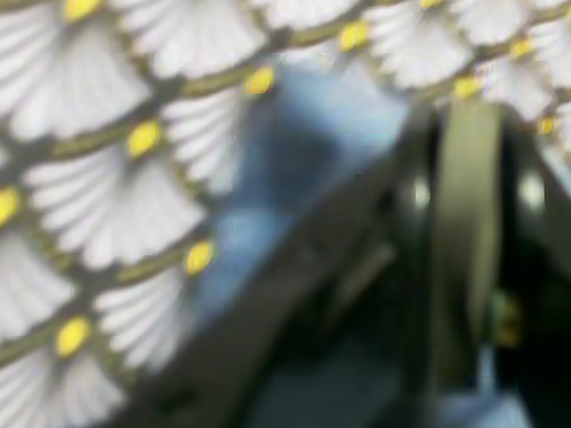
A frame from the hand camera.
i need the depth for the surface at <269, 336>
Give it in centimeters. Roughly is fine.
That's 7 centimeters.
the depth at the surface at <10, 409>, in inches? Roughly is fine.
About 5 inches.
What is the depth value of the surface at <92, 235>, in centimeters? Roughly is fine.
13 centimeters from the camera.
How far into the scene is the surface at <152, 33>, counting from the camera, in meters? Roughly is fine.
The surface at <152, 33> sits about 0.13 meters away.
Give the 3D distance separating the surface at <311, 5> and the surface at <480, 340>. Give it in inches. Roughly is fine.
3 inches
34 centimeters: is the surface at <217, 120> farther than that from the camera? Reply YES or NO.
NO
